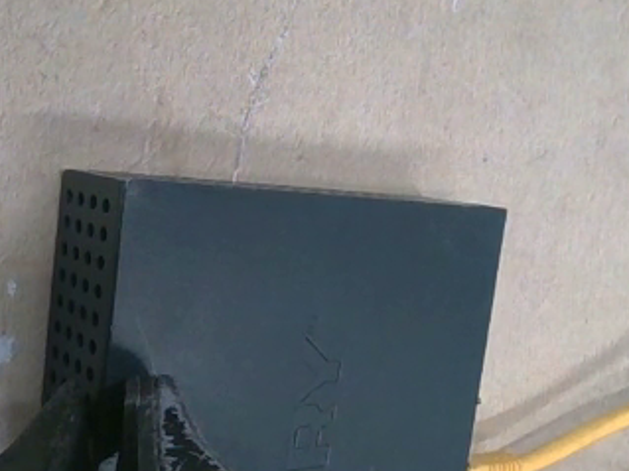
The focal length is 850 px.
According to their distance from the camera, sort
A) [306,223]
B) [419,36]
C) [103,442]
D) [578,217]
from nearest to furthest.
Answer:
[103,442]
[306,223]
[419,36]
[578,217]

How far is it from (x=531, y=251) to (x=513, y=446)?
0.193 feet

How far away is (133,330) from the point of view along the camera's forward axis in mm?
141

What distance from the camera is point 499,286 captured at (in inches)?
9.69

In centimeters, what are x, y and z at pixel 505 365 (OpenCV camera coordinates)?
(5.3, 3.7, 25.4)

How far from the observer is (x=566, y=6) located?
0.25 m

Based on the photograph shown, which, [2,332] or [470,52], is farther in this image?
[470,52]

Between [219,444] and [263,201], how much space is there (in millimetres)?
45

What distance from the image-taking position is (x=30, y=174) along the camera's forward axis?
0.497 feet

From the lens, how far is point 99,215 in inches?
5.61

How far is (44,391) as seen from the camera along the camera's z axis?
0.16 metres

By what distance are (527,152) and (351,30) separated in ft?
0.24

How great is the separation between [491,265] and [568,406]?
10.1 centimetres

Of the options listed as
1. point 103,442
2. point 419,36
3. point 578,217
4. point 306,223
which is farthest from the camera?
point 578,217

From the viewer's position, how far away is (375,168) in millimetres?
209

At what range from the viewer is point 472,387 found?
199mm

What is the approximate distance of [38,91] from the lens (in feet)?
0.49

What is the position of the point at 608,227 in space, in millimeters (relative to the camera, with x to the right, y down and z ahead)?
(87, -2, 276)

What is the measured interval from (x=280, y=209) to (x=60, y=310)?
0.04m

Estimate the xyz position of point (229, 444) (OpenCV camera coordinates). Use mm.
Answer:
(-16, 39, 156)

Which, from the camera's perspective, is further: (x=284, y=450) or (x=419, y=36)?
(x=419, y=36)

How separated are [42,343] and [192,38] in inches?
2.68

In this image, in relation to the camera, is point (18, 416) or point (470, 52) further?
point (470, 52)
